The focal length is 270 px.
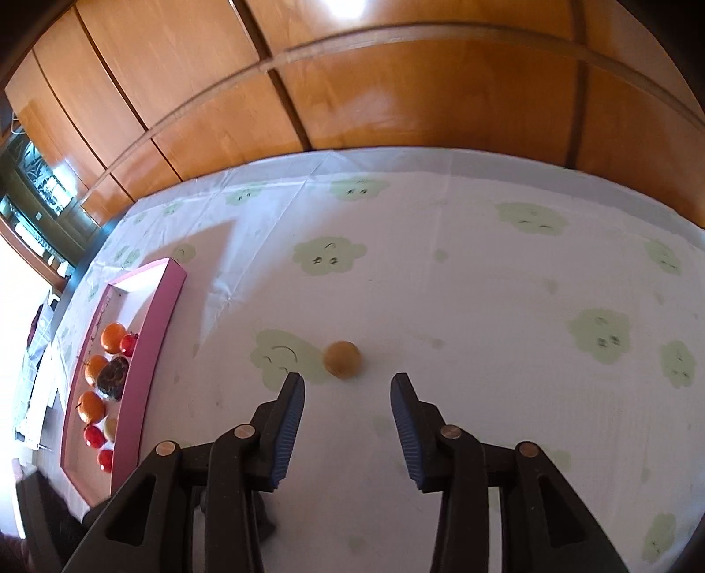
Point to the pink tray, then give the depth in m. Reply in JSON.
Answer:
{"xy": [146, 353], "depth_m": 0.197}

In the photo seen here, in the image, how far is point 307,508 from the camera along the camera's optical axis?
4.75 inches

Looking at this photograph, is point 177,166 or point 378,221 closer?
point 378,221

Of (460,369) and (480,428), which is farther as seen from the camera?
(460,369)

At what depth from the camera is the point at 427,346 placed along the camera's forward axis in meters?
0.166

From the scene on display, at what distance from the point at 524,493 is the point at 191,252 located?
0.368 m

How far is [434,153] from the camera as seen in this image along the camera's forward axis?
28.4 cm

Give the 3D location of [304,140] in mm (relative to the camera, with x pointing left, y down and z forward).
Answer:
(73, -228, 375)

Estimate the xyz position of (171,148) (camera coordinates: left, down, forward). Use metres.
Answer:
(0.389, -0.312, 0.437)

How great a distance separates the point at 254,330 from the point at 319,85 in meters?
0.316

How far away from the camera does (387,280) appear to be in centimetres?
20.2

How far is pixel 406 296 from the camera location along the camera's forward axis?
190 millimetres

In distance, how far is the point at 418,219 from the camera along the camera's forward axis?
0.751 feet

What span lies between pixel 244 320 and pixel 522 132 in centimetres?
37.1

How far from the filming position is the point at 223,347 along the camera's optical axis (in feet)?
0.669

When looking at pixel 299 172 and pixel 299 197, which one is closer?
pixel 299 197

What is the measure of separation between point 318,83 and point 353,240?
0.239 metres

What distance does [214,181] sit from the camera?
41.4cm

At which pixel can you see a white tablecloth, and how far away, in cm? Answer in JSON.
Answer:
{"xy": [485, 309], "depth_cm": 16.9}
